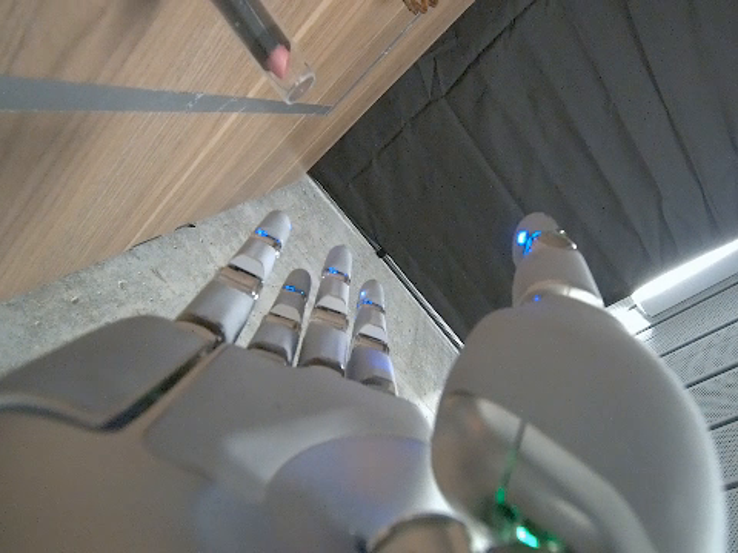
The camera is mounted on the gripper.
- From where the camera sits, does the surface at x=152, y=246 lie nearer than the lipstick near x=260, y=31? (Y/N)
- N.
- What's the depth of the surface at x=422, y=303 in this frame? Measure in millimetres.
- 1122 millimetres.
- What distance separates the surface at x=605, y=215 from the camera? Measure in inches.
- 35.2 inches.
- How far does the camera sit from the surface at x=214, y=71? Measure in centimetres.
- 25.3 centimetres.
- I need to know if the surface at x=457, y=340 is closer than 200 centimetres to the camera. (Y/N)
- Y.
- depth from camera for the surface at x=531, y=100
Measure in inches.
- 31.6 inches.
